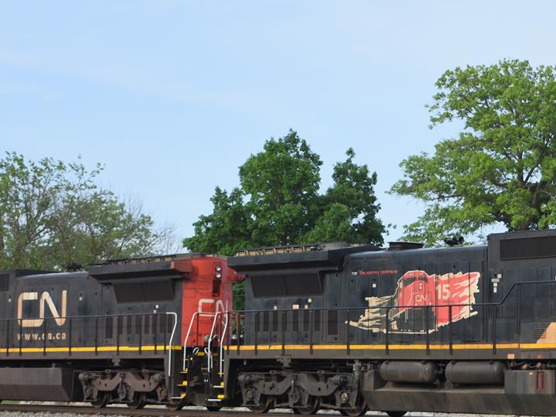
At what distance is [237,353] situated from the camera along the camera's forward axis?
24.3m

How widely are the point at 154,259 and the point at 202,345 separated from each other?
2616mm

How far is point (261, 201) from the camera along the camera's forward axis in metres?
49.0

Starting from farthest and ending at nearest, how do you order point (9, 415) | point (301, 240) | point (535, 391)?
point (301, 240), point (9, 415), point (535, 391)

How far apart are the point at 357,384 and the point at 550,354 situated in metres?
4.71

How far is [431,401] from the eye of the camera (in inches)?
823

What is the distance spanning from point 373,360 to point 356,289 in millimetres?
1630

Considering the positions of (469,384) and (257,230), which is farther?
(257,230)

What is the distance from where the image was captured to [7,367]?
1143 inches

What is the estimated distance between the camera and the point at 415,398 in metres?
21.1

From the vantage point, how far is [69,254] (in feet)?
171

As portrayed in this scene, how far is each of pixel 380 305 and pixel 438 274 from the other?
4.94 ft

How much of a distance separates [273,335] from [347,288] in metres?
2.06

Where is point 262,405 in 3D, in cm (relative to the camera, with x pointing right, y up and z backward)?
(-35, -435, -2431)

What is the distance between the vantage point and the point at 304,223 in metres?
48.7

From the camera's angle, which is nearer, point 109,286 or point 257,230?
point 109,286

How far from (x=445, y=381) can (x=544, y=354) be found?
255 cm

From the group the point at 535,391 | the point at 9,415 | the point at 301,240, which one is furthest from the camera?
the point at 301,240

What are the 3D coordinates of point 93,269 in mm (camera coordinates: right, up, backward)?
(-4523, -1540, -28003)

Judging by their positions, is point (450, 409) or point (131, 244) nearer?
point (450, 409)

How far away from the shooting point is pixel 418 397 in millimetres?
21088

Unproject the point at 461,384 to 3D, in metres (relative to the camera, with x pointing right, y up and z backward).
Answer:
(3.49, -3.38, -20.66)

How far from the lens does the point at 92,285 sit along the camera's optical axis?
28204mm
